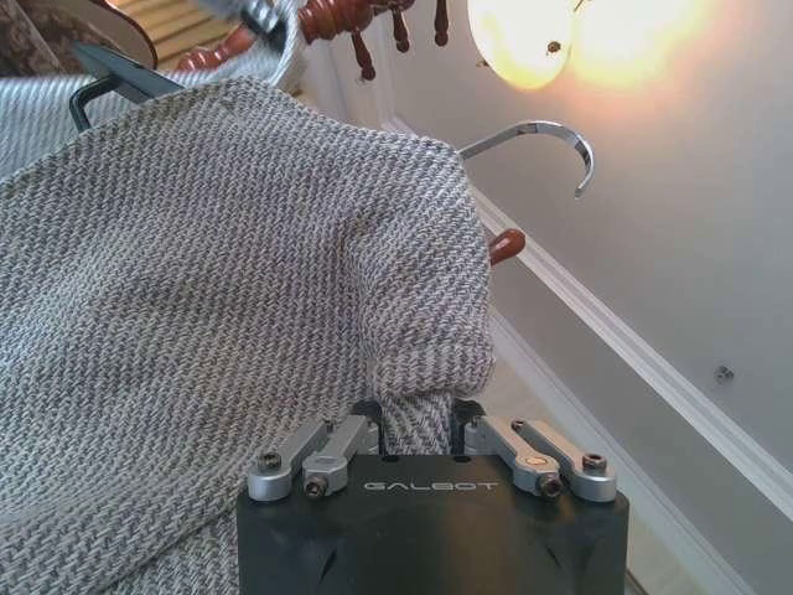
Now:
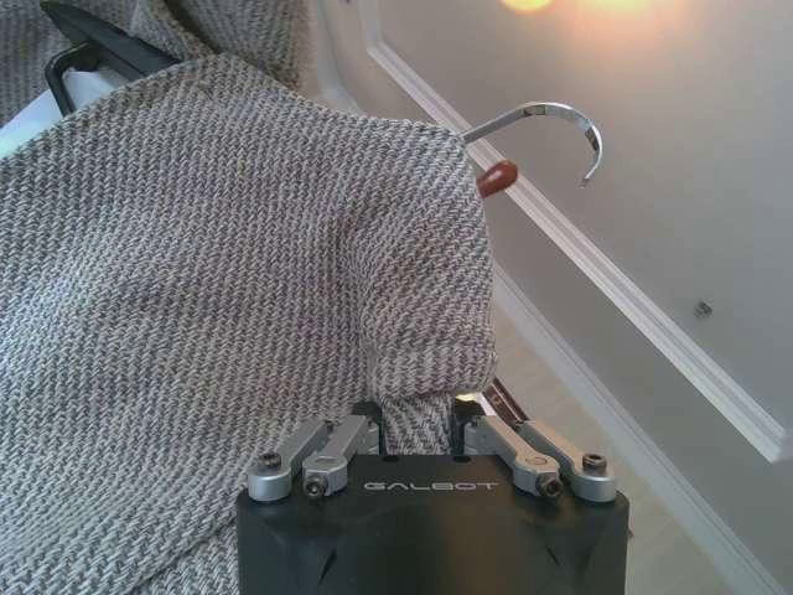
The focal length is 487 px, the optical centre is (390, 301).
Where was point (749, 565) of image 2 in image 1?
out of view
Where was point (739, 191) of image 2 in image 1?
[745, 251]
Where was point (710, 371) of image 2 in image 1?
[731, 435]
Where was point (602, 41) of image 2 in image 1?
[603, 111]
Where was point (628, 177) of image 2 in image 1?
[635, 238]
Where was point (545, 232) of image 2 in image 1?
[555, 292]
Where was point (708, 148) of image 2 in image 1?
[711, 209]
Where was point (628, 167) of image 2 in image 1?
[634, 229]
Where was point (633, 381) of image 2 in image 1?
[652, 445]
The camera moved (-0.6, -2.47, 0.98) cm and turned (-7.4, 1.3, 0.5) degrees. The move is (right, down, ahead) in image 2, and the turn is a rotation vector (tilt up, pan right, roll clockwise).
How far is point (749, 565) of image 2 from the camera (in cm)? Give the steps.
Match in image 1: out of view, so can't triangulate
Depth ≈ 298.6 cm
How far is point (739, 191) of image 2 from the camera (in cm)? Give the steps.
Match in image 1: (745, 251)
Lens distortion: small
Corrected for the turn = (745, 251) rotated by (7.4, -1.3, -0.5) degrees = (735, 184)
Shift in y = 184 - 191 = -7 px, too small to triangulate
Depth ≈ 187.6 cm
